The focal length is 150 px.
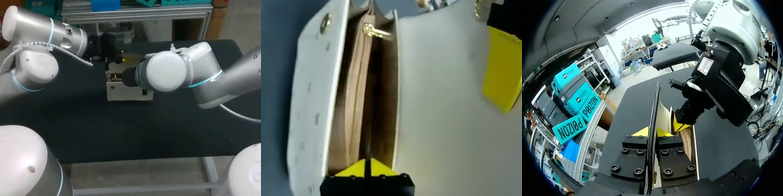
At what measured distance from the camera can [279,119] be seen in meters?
0.151

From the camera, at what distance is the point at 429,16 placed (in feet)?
0.351

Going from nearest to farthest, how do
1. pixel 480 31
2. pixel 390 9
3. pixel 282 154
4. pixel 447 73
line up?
1. pixel 480 31
2. pixel 447 73
3. pixel 282 154
4. pixel 390 9

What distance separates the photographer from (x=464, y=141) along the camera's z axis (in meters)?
0.089

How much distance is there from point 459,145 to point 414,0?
26.06 inches

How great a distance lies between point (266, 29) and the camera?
0.443ft

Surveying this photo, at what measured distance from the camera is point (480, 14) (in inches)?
2.96

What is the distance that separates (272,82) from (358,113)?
138 millimetres

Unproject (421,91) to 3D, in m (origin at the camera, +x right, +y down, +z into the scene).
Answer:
(0.023, -0.005, 0.114)

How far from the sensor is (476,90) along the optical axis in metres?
0.083

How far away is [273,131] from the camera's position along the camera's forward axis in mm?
143

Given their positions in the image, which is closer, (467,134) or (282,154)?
(467,134)

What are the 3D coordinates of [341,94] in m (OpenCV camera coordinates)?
(-0.031, -0.002, 0.091)

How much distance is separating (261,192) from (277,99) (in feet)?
0.426

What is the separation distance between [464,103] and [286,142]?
200 mm

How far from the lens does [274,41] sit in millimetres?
148

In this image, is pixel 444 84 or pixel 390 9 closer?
pixel 444 84

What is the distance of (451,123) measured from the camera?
0.097m

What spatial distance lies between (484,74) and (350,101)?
0.085 metres

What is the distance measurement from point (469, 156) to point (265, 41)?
0.246 meters

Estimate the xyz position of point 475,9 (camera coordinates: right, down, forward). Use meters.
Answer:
(0.058, -0.058, 0.077)

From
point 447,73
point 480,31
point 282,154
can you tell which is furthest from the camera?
point 282,154

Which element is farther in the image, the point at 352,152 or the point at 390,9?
the point at 390,9
